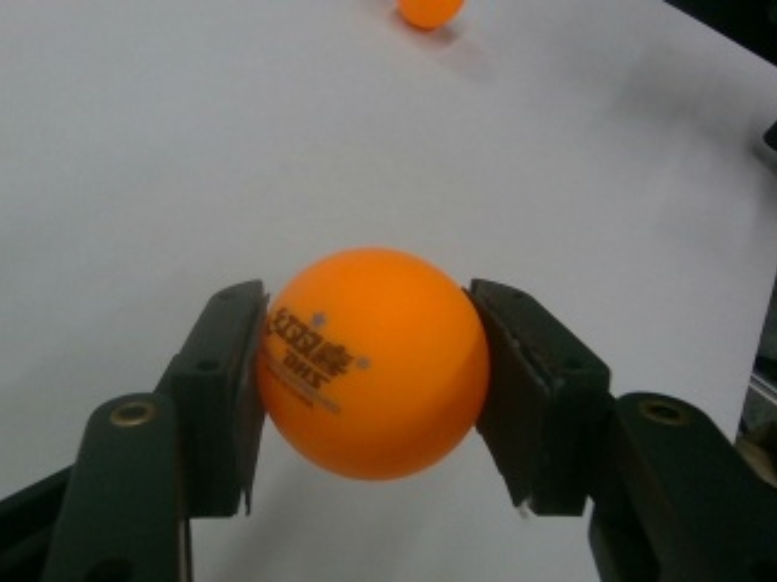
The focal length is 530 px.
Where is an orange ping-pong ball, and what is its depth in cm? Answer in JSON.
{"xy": [370, 362], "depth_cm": 7.8}
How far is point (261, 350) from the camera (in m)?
0.09
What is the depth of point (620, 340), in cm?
21.0
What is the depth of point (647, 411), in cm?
6.7
